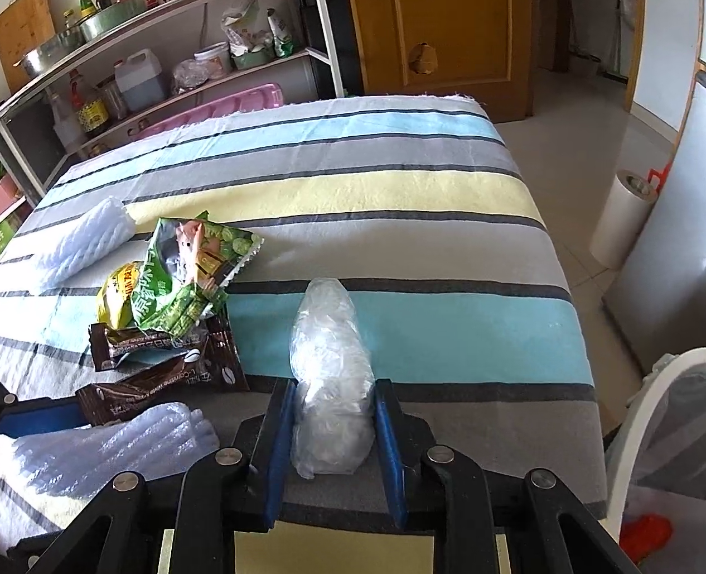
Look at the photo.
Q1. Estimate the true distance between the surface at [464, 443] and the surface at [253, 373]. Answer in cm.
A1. ~9.1 cm

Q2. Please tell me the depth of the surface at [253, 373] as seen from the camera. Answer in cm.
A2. 14.1 cm, roughly.

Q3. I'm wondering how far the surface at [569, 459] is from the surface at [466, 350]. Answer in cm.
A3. It comes to 6.4 cm.

